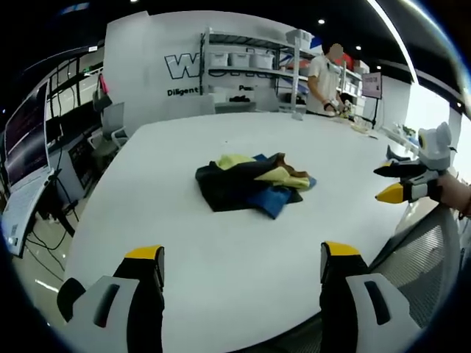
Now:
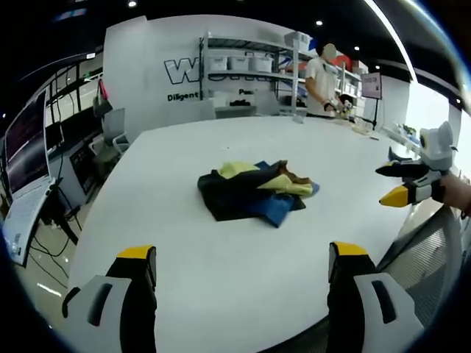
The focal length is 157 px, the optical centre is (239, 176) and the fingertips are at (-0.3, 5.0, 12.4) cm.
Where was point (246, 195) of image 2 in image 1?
[244, 186]
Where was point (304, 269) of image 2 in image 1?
[301, 262]
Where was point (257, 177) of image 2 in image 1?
[254, 169]
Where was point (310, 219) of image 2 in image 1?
[307, 213]
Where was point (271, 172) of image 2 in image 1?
[269, 164]
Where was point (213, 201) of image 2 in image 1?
[210, 192]
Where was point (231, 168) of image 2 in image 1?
[229, 160]
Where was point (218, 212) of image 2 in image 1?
[215, 204]
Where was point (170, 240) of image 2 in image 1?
[169, 234]
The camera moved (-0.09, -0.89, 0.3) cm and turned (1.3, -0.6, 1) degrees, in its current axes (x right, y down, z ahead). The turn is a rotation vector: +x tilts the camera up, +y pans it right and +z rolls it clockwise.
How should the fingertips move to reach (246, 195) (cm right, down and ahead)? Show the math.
Match in image 1: (244, 186)
Lens distortion: small
With the camera's turn undone = (244, 186) rotated by (-1.3, 0.6, -1) degrees = (246, 189)
Parallax in y = 189 - 195 = -6 px, too small to triangulate
Depth by eye ≈ 30.3 cm
Right of the camera ≈ 1.5 cm
Down from the camera ≈ 3.6 cm
Offset = (right, down, depth) - fingertips = (1.5, 3.6, 30.3) - (-0.3, 5.0, 12.4) = (1.8, -1.4, 17.9) cm
Is that point where the fingertips would close? no
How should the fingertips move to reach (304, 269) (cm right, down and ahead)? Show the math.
Match in image 1: (301, 262)
Lens distortion: too large to triangulate
Depth by eye ≈ 19.8 cm
Right of the camera ≈ 10.2 cm
Down from the camera ≈ 14.5 cm
Offset = (right, down, depth) - fingertips = (10.2, 14.5, 19.8) - (-0.3, 5.0, 12.4) = (10.5, 9.5, 7.4) cm
Is that point where the fingertips would close? no
